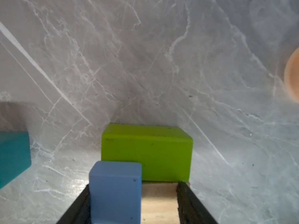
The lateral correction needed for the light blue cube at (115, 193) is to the left.
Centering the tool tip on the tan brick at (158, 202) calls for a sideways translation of 0.6 in to the right.
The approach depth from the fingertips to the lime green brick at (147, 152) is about 0.4 in.
